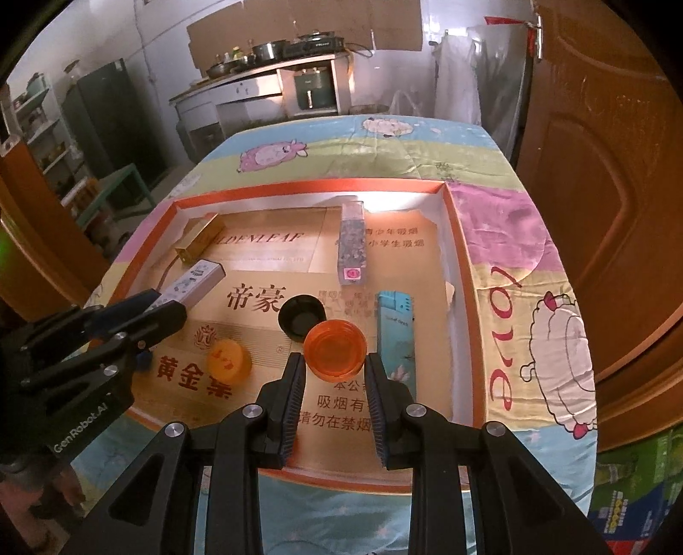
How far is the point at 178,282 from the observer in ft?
0.513

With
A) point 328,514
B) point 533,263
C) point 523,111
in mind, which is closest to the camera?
point 328,514

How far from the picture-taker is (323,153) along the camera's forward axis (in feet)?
1.097

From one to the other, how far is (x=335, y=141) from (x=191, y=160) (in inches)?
85.07

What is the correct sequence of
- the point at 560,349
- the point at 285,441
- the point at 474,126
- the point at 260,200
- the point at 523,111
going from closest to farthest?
1. the point at 285,441
2. the point at 560,349
3. the point at 260,200
4. the point at 474,126
5. the point at 523,111

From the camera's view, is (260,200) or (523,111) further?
(523,111)

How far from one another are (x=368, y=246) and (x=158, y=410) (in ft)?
0.694

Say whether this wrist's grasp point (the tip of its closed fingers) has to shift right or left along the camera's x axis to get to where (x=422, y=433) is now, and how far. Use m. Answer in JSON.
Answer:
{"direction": "right", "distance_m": 0.024}

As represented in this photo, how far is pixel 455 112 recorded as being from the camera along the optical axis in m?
0.938

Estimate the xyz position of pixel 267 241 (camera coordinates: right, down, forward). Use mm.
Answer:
(-64, -47, 232)

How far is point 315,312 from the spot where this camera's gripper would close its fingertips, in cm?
4.8

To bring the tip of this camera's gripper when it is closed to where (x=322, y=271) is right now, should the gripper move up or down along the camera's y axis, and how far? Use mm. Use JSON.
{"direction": "up", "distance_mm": 52}

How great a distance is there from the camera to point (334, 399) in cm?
14.6

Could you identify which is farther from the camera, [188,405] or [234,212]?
[234,212]

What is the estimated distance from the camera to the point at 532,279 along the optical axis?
17.6 centimetres

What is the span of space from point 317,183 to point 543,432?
26.9 cm

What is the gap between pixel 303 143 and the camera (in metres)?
0.372

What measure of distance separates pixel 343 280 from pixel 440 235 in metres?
0.091

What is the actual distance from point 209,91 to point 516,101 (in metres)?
1.759

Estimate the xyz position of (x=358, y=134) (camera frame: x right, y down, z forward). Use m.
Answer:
(0.035, -0.251, 0.364)

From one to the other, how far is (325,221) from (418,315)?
123mm

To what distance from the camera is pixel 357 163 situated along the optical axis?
30.3 centimetres

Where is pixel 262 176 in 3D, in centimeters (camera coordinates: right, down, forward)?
(-10.0, -15.6, 32.2)

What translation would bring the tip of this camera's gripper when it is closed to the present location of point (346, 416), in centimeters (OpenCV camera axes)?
(0.5, 3.4, 1.1)

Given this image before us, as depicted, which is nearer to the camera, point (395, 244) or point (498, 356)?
point (498, 356)

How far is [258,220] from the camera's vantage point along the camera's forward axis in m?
0.256

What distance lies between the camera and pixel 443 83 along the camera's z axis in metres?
0.883
